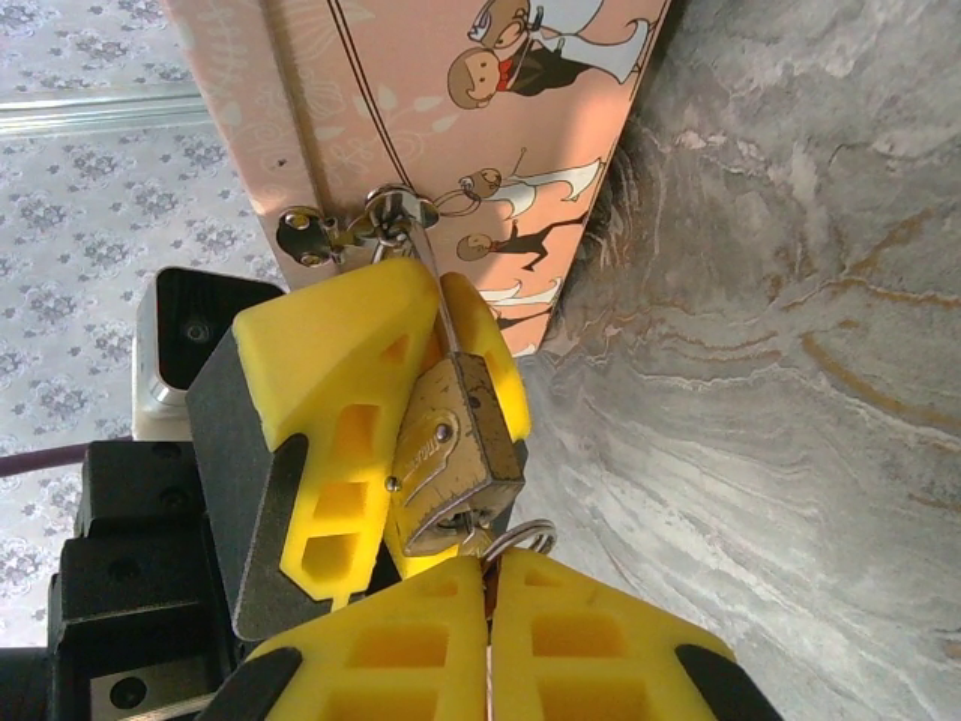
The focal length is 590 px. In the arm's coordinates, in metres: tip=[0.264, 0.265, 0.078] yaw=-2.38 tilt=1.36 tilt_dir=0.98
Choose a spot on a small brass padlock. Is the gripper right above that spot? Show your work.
Small brass padlock: pixel (457, 448)
Spot straight below the gripper: (824, 509)
Gap right in the image: about -0.015 m
Gap up in the image: about 0.016 m
Image right, in the arm's axes = (cos(yaw), sin(yaw)) = (cos(-2.38), sin(-2.38)) = (-0.724, -0.690)
Image up, in the arm's axes = (-sin(yaw), cos(yaw)) = (0.690, -0.724)
Move = gap right * image right + gap up * image up = -0.015 * (-0.724, -0.690) + 0.016 * (0.690, -0.724) = (0.022, -0.001) m
New position = tip + move = (0.264, 0.265) + (0.022, -0.001) = (0.286, 0.264) m
Distance to move = sqrt(0.022^2 + (-0.001)^2) = 0.022 m
Lined up (within 0.02 m)? 0.022 >= 0.02, so no
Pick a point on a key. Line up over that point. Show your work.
Key: pixel (472, 536)
Spot straight below the gripper: (824, 509)
Gap right in the image: about -0.015 m
Gap up in the image: about -0.009 m
Image right, in the arm's axes = (cos(yaw), sin(yaw)) = (cos(-2.38), sin(-2.38)) = (-0.724, -0.690)
Image up, in the arm's axes = (-sin(yaw), cos(yaw)) = (0.690, -0.724)
Move = gap right * image right + gap up * image up = -0.015 * (-0.724, -0.690) + (-0.009) * (0.690, -0.724) = (0.005, 0.017) m
New position = tip + move = (0.264, 0.265) + (0.005, 0.017) = (0.269, 0.282) m
Distance to move = sqrt(0.005^2 + 0.017^2) = 0.018 m
Lined up to begin with (within 0.02 m)? 0.018 < 0.02, so yes
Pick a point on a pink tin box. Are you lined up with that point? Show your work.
Pink tin box: pixel (452, 90)
Spot straight below the gripper: (824, 509)
Gap right in the image: about -0.068 m
Gap up in the image: about 0.058 m
Image right, in the arm's axes = (cos(yaw), sin(yaw)) = (cos(-2.38), sin(-2.38)) = (-0.724, -0.690)
Image up, in the arm's axes = (-sin(yaw), cos(yaw)) = (0.690, -0.724)
Move = gap right * image right + gap up * image up = -0.068 * (-0.724, -0.690) + 0.058 * (0.690, -0.724) = (0.089, 0.005) m
New position = tip + move = (0.264, 0.265) + (0.089, 0.005) = (0.353, 0.270) m
Distance to move = sqrt(0.089^2 + 0.005^2) = 0.089 m
Lined up (within 0.02 m)? 0.089 >= 0.02, so no
